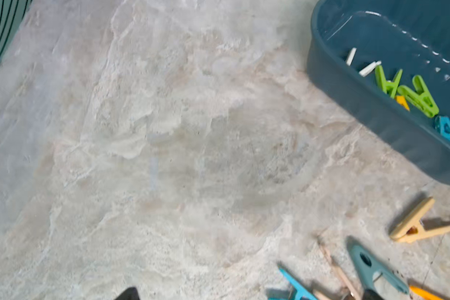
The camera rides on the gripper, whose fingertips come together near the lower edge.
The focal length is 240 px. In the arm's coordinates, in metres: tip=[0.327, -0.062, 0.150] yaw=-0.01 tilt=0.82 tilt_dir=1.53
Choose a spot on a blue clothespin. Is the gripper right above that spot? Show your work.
Blue clothespin: pixel (297, 297)
Where the gripper would land: (245, 269)
Gap right in the image: about 0.045 m
Gap up in the image: about -0.022 m
Image right, in the arm's axes = (cos(yaw), sin(yaw)) = (cos(-0.01), sin(-0.01)) = (1.000, -0.010)
Image up, in the arm's axes = (-sin(yaw), cos(yaw)) = (0.010, 1.000)
Move = gap right * image right + gap up * image up = 0.045 * (1.000, -0.010) + (-0.022) * (0.010, 1.000) = (0.045, -0.022) m
New position = tip + move = (0.327, -0.062) + (0.045, -0.022) = (0.372, -0.084) m
Distance to move = sqrt(0.045^2 + (-0.022)^2) = 0.050 m
Lined up (within 0.02 m)? 0.050 >= 0.02, so no
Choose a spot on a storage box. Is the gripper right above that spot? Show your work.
Storage box: pixel (358, 115)
Where the gripper would land: (245, 269)
Gap right in the image: about 0.124 m
Gap up in the image: about 0.145 m
Image right, in the arm's axes = (cos(yaw), sin(yaw)) = (cos(-0.01), sin(-0.01)) = (1.000, -0.010)
Image up, in the arm's axes = (-sin(yaw), cos(yaw)) = (0.010, 1.000)
Move = gap right * image right + gap up * image up = 0.124 * (1.000, -0.010) + 0.145 * (0.010, 1.000) = (0.125, 0.144) m
New position = tip + move = (0.327, -0.062) + (0.125, 0.144) = (0.452, 0.082) m
Distance to move = sqrt(0.125^2 + 0.144^2) = 0.191 m
Lined up (within 0.02 m)? 0.191 >= 0.02, so no
